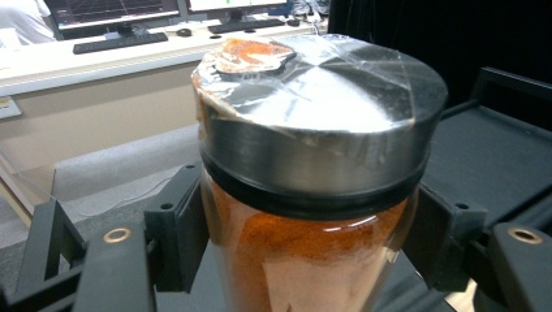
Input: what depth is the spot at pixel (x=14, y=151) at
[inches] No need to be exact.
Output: 48 in
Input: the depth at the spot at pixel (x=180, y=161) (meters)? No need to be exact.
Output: 1.89 m
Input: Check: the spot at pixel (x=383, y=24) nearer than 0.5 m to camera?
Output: No
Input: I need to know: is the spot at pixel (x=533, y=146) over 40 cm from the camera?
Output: No
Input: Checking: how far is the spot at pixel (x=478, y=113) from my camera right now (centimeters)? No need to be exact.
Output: 33 cm
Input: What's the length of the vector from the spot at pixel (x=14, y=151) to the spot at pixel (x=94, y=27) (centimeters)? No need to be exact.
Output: 93 cm
